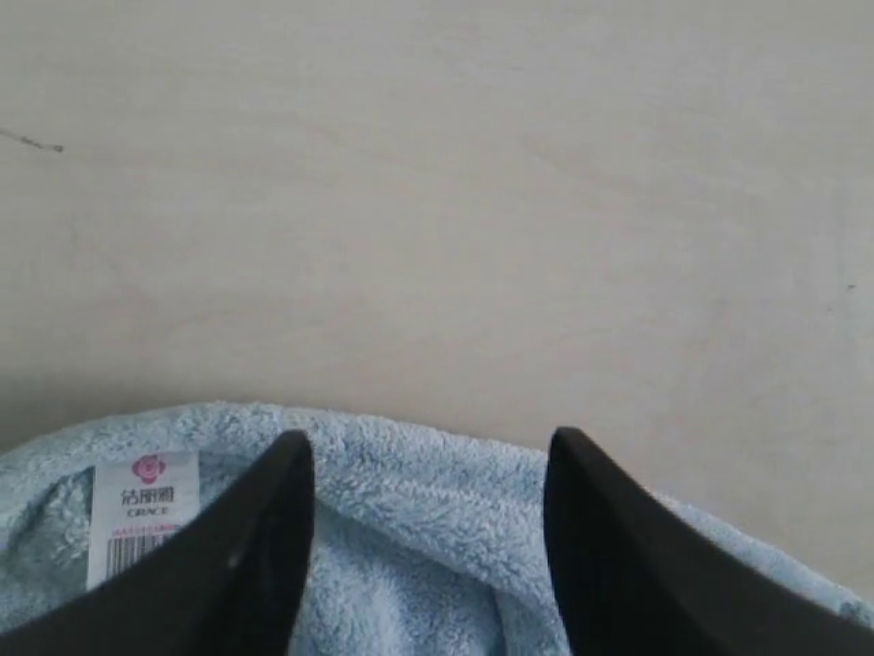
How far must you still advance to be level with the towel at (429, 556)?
7.5 centimetres.
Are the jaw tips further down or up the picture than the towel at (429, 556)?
Up.
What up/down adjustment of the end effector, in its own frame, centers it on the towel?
Down: 8.2 centimetres.
